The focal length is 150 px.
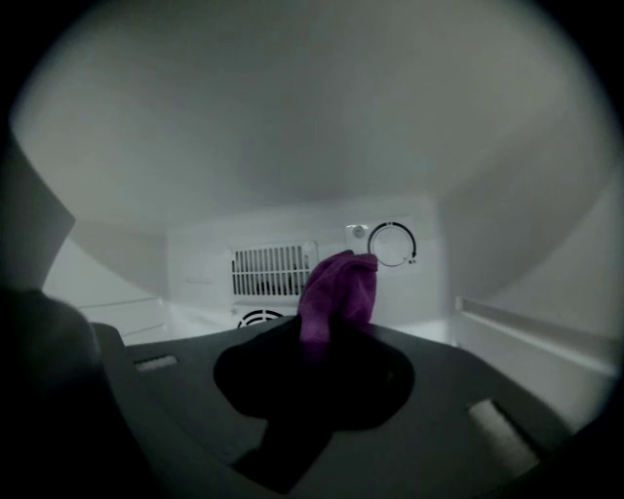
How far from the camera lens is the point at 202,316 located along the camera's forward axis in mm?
137

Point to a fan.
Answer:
[259,320]

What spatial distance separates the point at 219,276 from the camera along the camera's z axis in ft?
0.445

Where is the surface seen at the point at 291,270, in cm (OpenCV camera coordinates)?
(-2.0, 2.1, 12.4)

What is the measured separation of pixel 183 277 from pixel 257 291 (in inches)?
4.34

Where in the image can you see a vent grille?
(273, 270)

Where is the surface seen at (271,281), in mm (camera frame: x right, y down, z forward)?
(-39, 31, 127)

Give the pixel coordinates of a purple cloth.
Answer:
[337,287]

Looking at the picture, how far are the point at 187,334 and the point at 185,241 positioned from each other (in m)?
0.122

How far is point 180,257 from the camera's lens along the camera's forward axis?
0.483 feet

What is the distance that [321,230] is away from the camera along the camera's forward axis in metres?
0.123

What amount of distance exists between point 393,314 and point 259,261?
125mm

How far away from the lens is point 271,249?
0.129 m

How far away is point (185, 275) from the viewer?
144mm

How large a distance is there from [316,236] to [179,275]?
17.8 centimetres

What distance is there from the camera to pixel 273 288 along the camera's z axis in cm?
12.6

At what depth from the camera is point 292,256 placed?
125 millimetres

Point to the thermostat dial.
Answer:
(391, 244)
